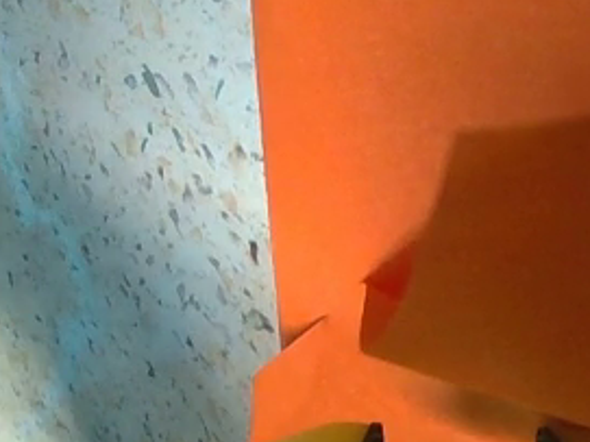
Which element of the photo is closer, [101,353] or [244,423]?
[244,423]

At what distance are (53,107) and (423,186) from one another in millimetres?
92

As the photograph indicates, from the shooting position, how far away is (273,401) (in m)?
0.13

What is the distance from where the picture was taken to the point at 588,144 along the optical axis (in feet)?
0.23

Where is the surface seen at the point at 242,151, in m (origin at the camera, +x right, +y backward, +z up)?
(-0.007, -0.118, 0.009)

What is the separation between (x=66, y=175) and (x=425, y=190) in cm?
9.5

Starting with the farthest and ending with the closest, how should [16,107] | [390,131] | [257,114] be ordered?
1. [16,107]
2. [257,114]
3. [390,131]

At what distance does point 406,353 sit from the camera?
0.319 ft

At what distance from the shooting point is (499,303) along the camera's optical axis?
0.08 metres

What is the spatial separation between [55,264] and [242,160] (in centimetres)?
8.1

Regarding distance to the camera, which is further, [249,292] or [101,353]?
[101,353]

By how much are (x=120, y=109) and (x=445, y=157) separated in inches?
2.78

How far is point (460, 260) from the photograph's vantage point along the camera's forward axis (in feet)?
0.28

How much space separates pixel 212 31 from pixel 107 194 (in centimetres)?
5.1

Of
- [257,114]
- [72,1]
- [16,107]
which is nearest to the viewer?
[257,114]

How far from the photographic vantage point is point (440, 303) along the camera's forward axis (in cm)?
9.1

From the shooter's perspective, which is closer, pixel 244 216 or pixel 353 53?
pixel 353 53

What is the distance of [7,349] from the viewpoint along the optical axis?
0.763 ft

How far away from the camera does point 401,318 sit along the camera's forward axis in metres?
0.10

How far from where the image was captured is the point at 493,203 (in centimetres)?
8.1

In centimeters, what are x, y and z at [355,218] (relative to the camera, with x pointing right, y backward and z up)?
(0.7, -9.9, 0.0)

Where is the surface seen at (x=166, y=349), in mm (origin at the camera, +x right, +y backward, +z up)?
(-22, -159, -22)
